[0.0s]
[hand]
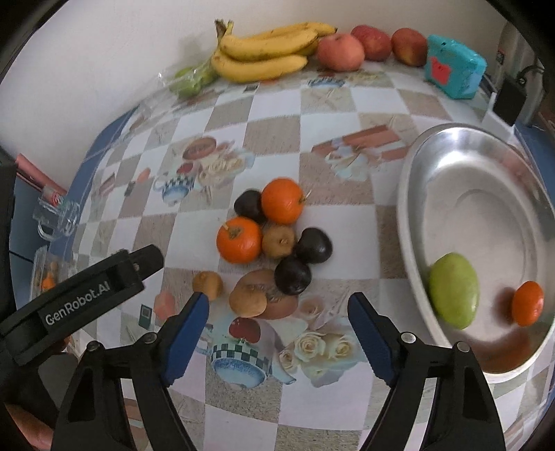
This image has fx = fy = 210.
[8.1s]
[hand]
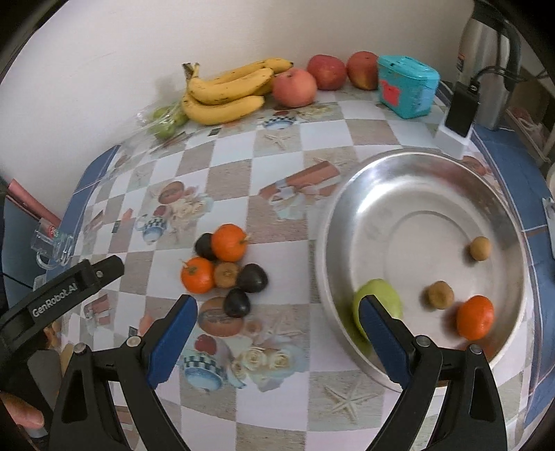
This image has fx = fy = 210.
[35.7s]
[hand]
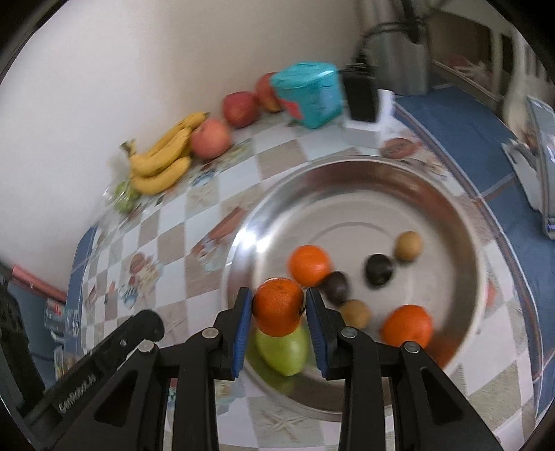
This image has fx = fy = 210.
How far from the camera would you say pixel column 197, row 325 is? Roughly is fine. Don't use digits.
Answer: twenty-two centimetres
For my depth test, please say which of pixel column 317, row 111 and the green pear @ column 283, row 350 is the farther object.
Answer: pixel column 317, row 111
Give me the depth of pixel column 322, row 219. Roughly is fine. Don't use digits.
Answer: twenty-one centimetres
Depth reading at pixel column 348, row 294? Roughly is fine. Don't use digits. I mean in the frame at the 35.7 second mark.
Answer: sixteen centimetres
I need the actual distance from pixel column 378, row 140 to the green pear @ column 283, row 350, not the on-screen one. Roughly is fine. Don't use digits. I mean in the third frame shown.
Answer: twenty-five centimetres
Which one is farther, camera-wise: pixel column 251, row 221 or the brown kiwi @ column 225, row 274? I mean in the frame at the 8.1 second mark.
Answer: pixel column 251, row 221
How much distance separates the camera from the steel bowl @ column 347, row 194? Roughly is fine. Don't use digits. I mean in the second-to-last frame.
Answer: eighteen centimetres
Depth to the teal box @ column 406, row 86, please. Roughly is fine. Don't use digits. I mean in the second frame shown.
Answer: nineteen centimetres
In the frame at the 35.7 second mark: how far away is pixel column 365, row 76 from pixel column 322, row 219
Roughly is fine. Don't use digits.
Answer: sixteen centimetres
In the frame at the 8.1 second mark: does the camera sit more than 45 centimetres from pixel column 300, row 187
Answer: nope
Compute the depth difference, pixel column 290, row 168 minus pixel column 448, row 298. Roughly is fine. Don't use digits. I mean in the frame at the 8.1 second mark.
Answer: twelve centimetres
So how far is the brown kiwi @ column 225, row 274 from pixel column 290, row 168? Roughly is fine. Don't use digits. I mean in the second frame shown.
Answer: fourteen centimetres
